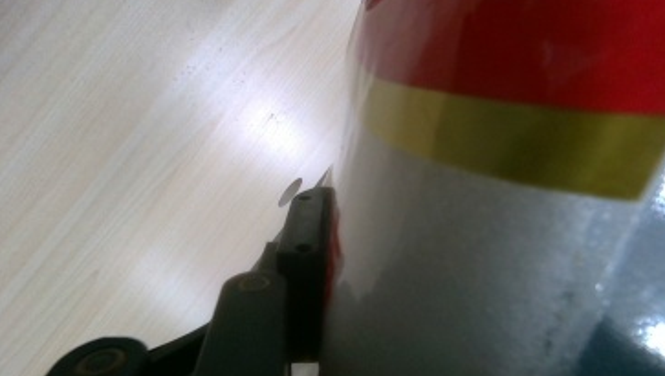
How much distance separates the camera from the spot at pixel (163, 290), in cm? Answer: Approximately 39.7 cm.
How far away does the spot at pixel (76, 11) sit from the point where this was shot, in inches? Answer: Approximately 6.4 in.
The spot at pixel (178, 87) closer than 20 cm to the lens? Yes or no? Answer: No.
